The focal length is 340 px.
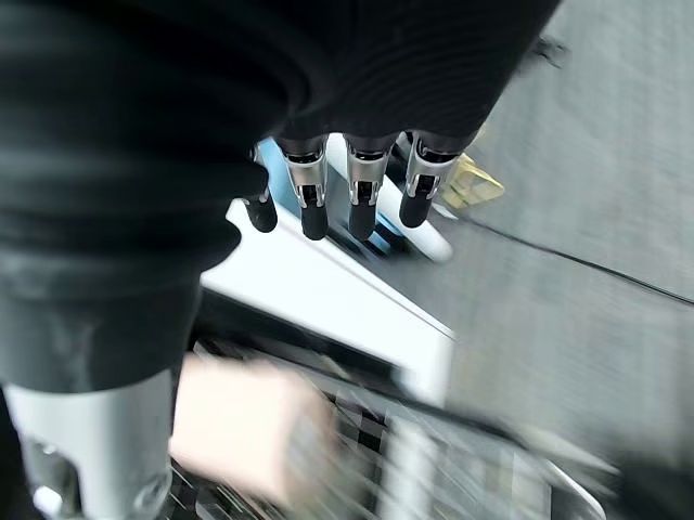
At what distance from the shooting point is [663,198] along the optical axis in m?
0.57

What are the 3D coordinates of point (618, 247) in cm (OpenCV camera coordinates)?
(48.4, -4.8, 58.0)

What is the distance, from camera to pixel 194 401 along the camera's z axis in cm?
23.9

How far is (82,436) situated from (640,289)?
716mm

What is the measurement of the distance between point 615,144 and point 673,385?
0.44 meters

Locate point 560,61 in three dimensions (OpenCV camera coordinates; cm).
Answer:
(51.8, -49.1, 77.8)

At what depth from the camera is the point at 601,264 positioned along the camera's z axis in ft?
1.92

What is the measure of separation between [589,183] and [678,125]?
0.17m

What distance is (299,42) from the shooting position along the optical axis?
0.05 meters

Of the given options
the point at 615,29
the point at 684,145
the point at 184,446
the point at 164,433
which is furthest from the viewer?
the point at 615,29

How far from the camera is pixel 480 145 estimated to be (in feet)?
2.68

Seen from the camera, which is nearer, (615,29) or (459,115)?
(459,115)

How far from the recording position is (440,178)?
0.14 m

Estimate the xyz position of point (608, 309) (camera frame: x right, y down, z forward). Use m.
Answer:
(0.447, 0.055, 0.555)

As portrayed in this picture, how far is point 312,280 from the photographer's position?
44.2 centimetres

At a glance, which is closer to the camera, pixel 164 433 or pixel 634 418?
pixel 164 433

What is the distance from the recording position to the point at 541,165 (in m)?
0.71

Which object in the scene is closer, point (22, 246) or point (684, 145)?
point (22, 246)

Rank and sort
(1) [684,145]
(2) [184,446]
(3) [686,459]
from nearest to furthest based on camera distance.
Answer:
1. (2) [184,446]
2. (3) [686,459]
3. (1) [684,145]

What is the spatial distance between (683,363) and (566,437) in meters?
0.19

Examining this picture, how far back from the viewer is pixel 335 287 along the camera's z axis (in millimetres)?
475

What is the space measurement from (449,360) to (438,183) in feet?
1.95
